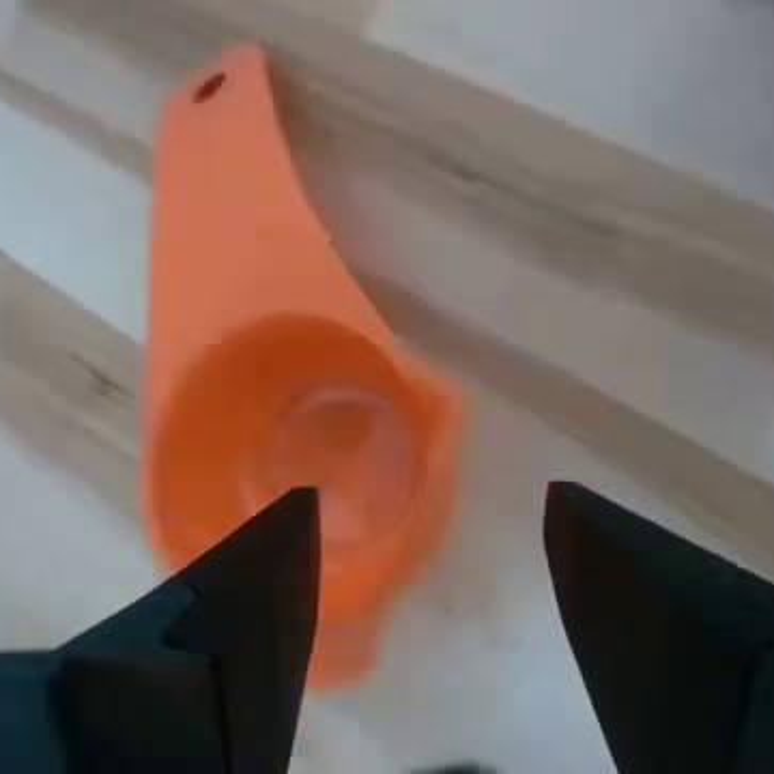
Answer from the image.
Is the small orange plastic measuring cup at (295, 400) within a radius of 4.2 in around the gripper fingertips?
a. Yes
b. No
a. Yes
